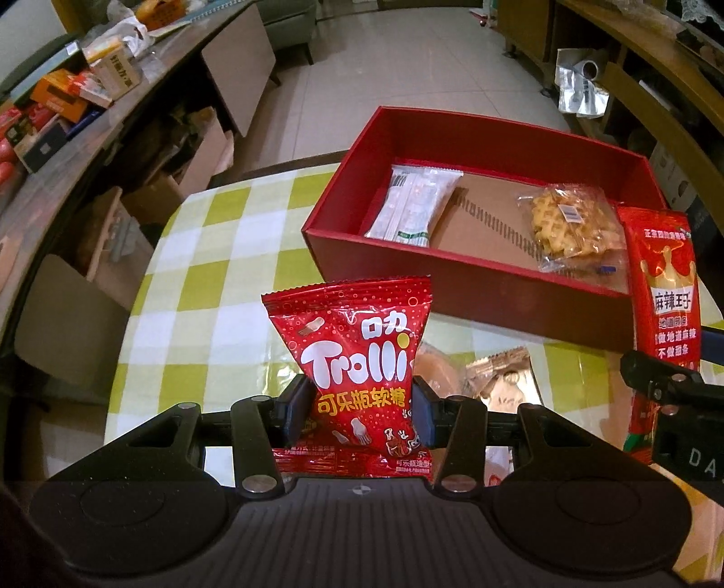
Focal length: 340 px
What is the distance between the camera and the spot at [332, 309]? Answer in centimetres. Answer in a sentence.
The spot at [332, 309] has a depth from the camera of 15.3 centimetres.

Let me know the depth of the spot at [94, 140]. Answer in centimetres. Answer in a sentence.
From the lens, the spot at [94, 140] is about 31.0 centimetres away.

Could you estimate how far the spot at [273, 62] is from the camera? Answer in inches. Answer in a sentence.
Seen from the camera, the spot at [273, 62] lies at a depth of 38.1 inches.

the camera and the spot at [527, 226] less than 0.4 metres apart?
yes

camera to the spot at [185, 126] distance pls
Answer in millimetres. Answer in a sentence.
The estimated depth of the spot at [185, 126] from the camera is 570 millimetres.

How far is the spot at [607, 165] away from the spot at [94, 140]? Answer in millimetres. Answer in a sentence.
distance from the spot at [607, 165] to the spot at [94, 140] is roughly 615 millimetres

